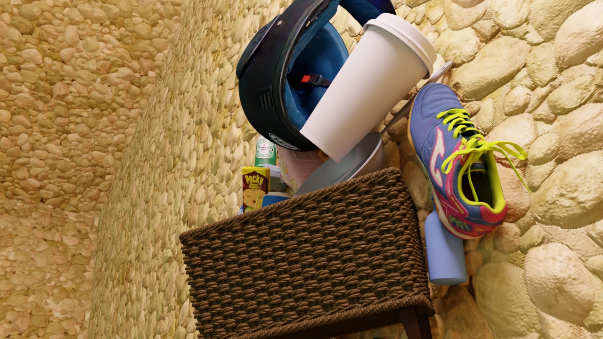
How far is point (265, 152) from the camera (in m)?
1.065
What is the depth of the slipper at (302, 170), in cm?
87.8
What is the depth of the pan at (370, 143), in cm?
70.4
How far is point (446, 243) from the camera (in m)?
0.566
